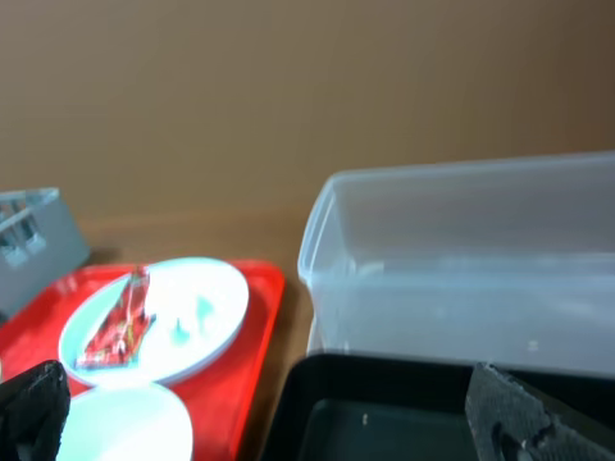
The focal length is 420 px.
Robot, how far forward along the gripper's pointing direction is the tub near (502, 256) from your fingertips?
Answer: 289 mm
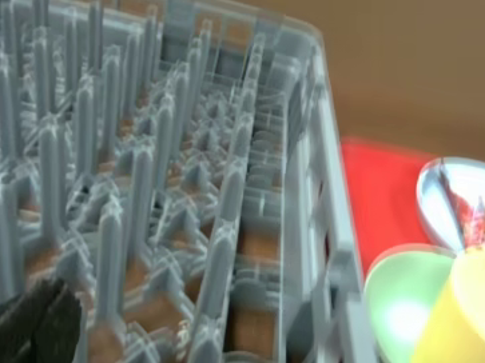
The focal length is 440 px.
Robot, how far forward along the gripper's pointing direction is the cup near (461, 320) from your fingertips?
Answer: 81 mm
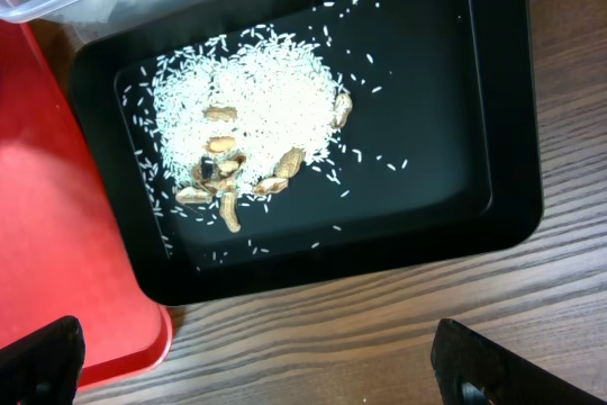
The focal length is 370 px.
Robot, how far forward along the gripper's pointing direction is the black tray near (463, 225) from your fingertips?
Answer: 158 mm
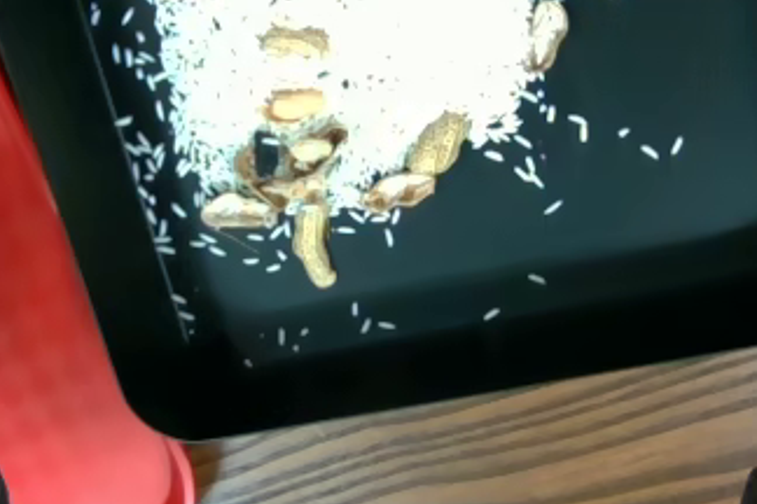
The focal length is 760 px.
Robot, how far forward along the gripper's pointing direction is the black tray near (660, 250) from your fingertips?
Answer: 167 mm
